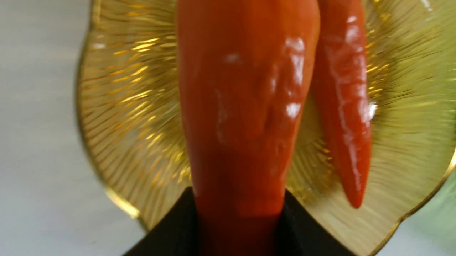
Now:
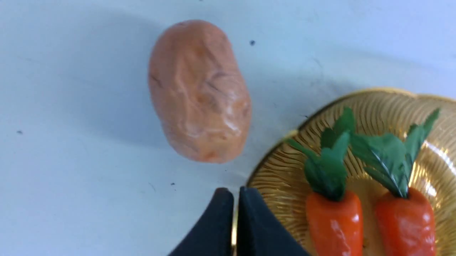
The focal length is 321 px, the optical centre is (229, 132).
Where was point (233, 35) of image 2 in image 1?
out of view
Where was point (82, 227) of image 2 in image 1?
out of view
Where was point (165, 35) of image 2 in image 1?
out of view
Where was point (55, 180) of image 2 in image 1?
out of view
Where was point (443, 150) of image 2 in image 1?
out of view
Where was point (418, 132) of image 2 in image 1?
out of view
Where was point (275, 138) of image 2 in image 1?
out of view
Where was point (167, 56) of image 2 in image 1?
out of view
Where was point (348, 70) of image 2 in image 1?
out of view
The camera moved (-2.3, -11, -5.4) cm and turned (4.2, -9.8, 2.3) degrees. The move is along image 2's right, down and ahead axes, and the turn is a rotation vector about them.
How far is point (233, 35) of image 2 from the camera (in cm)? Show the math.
Same point in image 1: out of view, so can't triangulate
Depth ≈ 25.8 cm
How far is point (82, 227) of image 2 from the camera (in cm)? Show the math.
Same point in image 1: out of view, so can't triangulate
Depth ≈ 24.5 cm
